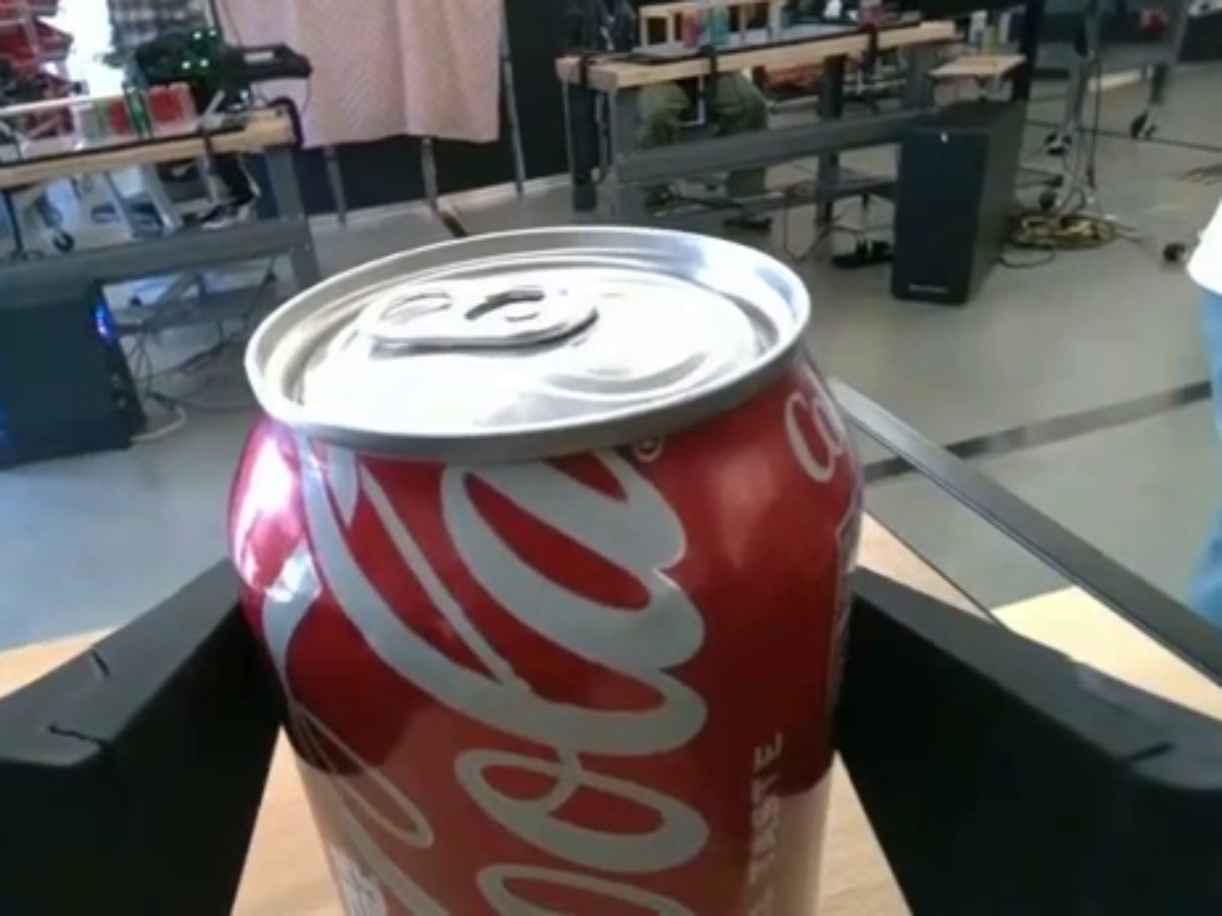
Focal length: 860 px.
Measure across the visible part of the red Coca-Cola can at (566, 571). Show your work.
Physical size ≈ 5.6 cm
Endpoints: (241, 571), (845, 571)
Apparent size = 845 - 241 = 604 px
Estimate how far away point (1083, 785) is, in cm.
6.2
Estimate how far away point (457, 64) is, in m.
4.36
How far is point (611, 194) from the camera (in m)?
3.16
